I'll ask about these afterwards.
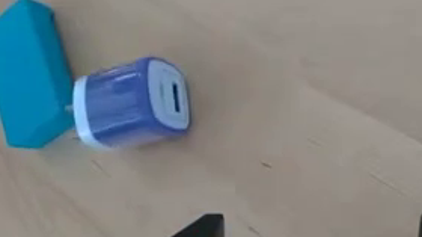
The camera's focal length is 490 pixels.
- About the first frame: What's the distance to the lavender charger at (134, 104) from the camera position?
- 0.180 m.
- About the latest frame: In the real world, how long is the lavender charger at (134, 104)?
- 0.044 m.
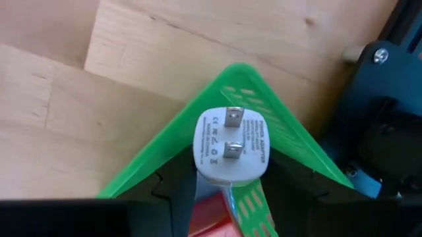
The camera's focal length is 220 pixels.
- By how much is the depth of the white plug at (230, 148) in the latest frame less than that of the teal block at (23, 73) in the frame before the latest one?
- 0.142 m.
